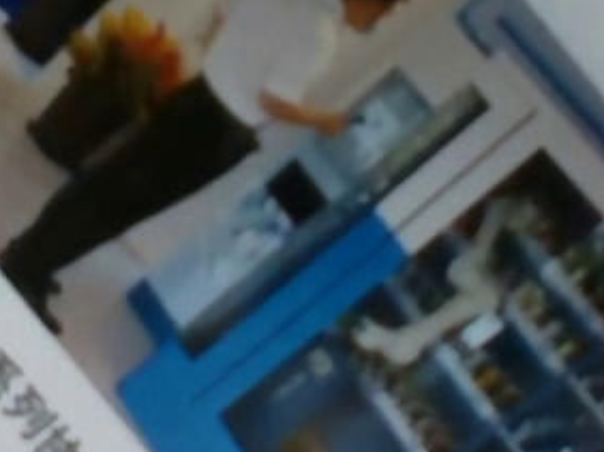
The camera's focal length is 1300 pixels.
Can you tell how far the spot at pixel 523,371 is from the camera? 4.9 inches
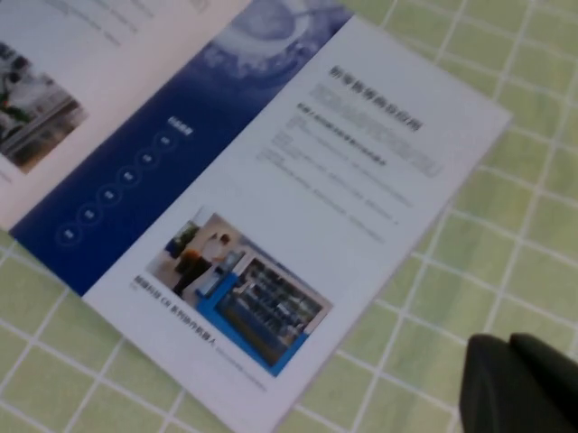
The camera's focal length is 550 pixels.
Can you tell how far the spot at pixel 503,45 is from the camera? 16.3 inches
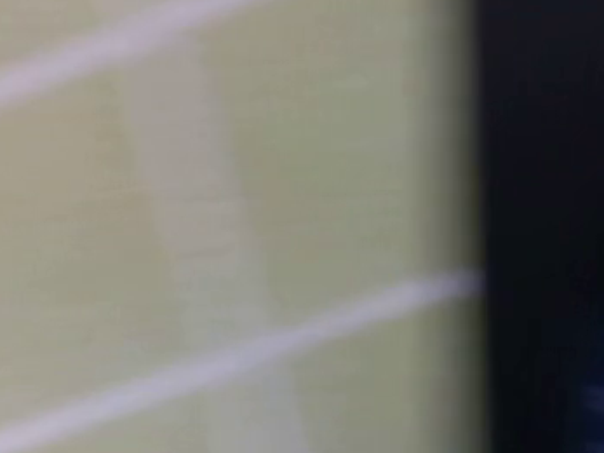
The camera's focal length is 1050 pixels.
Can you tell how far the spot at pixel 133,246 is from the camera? 5.9 inches
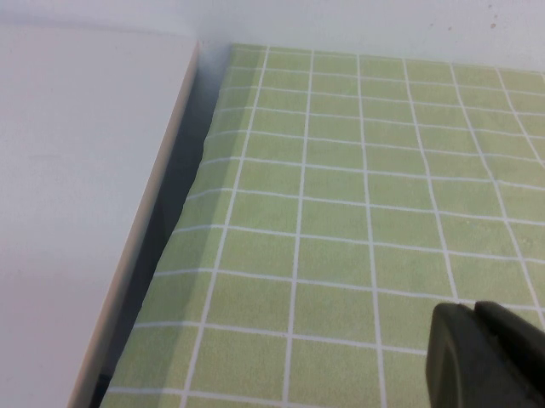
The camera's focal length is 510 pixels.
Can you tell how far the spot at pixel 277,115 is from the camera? 19.2 inches
